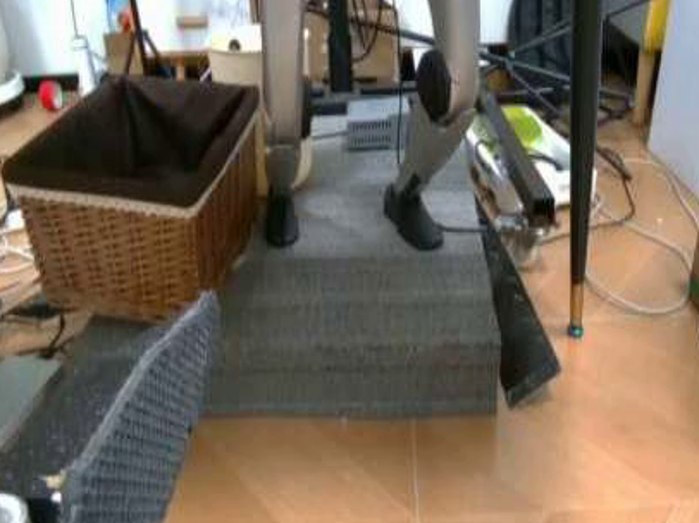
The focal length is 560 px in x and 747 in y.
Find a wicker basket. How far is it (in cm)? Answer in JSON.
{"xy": [116, 257], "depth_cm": 100.6}
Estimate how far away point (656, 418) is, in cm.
102.3
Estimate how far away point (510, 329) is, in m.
1.111
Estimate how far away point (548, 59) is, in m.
2.173
